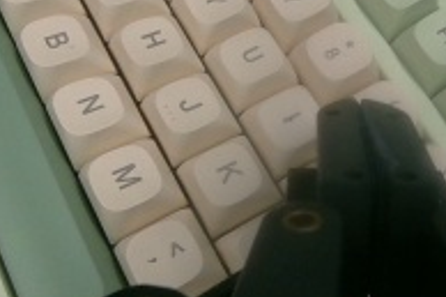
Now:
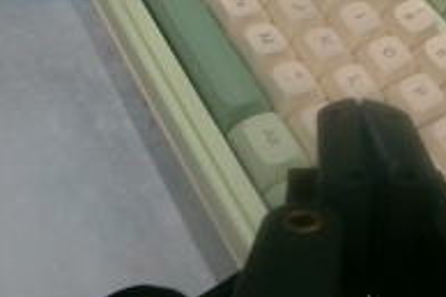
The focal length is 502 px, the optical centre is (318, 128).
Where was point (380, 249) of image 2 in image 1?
on the gripper
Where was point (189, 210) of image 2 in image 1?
out of view
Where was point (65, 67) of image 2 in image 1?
out of view
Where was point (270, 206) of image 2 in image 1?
out of view
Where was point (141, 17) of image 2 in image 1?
out of view
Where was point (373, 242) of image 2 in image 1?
on the gripper
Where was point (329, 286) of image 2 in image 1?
on the gripper
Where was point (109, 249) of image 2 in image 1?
out of view
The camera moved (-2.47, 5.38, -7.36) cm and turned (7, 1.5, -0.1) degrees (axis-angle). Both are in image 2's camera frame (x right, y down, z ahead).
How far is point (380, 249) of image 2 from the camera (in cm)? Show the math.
Match in image 1: it moves with the camera, so can't triangulate
Depth by eye ≈ 8.1 cm
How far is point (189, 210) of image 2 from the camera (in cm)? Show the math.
Match in image 1: out of view, so can't triangulate
Depth by eye ≈ 16.5 cm
